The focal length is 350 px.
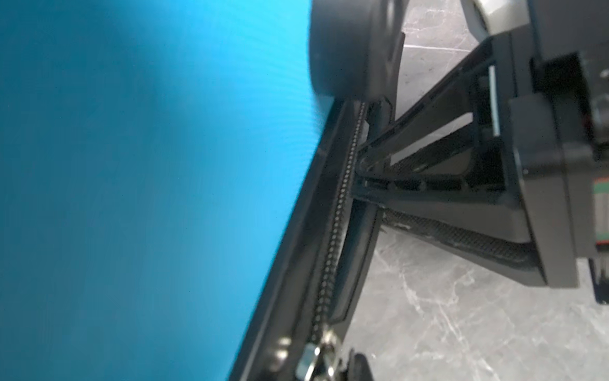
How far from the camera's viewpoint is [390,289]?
186 mm

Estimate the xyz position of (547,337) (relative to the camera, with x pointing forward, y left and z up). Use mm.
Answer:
(166, -126, -71)

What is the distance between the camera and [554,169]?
70 mm

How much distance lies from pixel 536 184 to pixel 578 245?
0.028 m

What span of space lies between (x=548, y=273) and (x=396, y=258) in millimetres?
99

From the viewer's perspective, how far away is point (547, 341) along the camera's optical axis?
0.542ft

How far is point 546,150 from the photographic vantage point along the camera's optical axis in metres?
0.070

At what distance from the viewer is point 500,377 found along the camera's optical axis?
159 millimetres

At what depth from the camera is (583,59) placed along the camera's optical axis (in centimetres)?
6.5

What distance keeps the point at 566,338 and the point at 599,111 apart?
0.157 metres

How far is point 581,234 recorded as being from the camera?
0.082 meters

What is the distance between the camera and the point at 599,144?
0.211 ft

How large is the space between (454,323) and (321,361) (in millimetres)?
119

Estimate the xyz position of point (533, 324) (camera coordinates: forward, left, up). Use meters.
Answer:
(0.170, -0.121, -0.066)

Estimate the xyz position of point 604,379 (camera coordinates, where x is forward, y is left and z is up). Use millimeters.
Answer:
(154, -146, -86)

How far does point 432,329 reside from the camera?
0.570 feet
